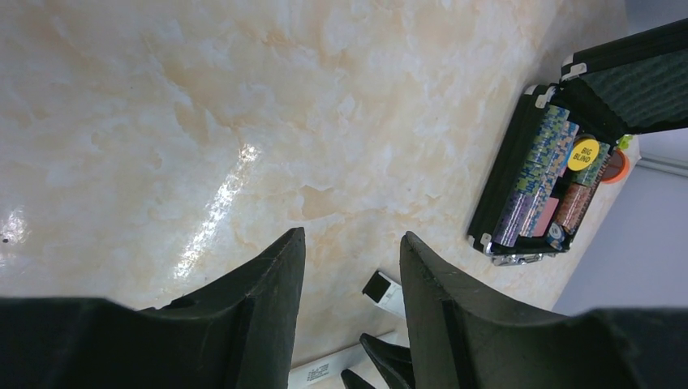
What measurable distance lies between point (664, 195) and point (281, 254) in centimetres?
104.3

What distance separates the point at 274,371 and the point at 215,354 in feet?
0.16

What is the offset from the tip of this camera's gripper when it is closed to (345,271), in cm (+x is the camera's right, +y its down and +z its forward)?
(-0.4, 5.3, 18.4)

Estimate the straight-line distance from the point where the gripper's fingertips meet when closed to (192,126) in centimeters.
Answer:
12.5

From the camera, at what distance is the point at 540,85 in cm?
39.5

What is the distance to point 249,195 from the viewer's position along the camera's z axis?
0.805 ft

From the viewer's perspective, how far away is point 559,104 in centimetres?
39.5

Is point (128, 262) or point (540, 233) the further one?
point (540, 233)

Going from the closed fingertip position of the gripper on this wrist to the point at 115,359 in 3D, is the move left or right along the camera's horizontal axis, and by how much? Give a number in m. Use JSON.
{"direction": "left", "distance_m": 0.025}

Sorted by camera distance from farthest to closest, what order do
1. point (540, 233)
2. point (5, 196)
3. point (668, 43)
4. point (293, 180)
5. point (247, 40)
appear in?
point (540, 233) → point (668, 43) → point (293, 180) → point (247, 40) → point (5, 196)

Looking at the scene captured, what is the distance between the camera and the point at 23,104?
0.16 m

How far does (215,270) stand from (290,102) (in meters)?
0.13

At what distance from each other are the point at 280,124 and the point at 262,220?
0.07 meters

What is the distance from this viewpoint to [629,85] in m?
0.41

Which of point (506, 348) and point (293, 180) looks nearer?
point (506, 348)

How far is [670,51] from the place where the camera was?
1.025 feet

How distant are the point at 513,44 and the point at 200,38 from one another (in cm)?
32.1

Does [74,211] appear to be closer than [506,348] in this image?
No

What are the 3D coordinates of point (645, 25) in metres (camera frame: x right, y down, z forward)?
(0.461, -0.264, 0.541)

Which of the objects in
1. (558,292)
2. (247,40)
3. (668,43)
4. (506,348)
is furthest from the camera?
(558,292)

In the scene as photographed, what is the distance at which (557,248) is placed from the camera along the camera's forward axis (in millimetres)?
562

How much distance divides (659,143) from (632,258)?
0.27 m

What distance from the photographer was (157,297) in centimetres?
23.1

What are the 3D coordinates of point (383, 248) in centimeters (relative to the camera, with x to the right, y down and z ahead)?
(3.4, 5.5, 35.6)

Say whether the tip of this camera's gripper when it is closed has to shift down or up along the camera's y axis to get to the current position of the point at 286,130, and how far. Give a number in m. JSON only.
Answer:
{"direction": "up", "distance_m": 0.064}

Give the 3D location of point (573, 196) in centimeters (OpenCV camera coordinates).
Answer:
(34.5, 0.3, 53.6)

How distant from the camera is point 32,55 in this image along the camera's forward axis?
156mm
